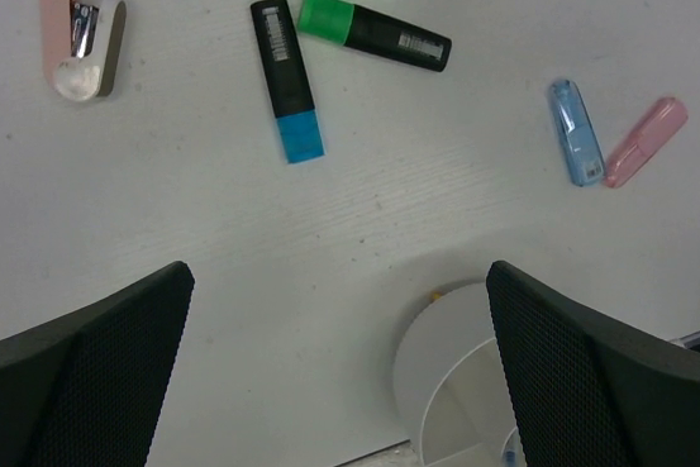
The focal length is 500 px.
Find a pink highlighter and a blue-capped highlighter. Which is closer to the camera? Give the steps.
Pink highlighter: pixel (644, 141), depth ~ 38.9 cm
Blue-capped highlighter: pixel (286, 81), depth ~ 32.0 cm
Comparison: 32.0 < 38.9
Answer: blue-capped highlighter
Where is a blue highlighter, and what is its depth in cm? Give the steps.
Location: (575, 132)
Edges: (561, 78), (591, 185)
Apparent size = sqrt((591 - 561)**2 + (185 - 78)**2) = 111 px
Physical size ~ 8.7 cm
Depth = focal length * physical size / apparent size = 500 * 8.7 / 111 = 39.2 cm
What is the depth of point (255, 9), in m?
0.310
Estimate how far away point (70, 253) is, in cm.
33.3
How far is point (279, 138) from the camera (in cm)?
34.2
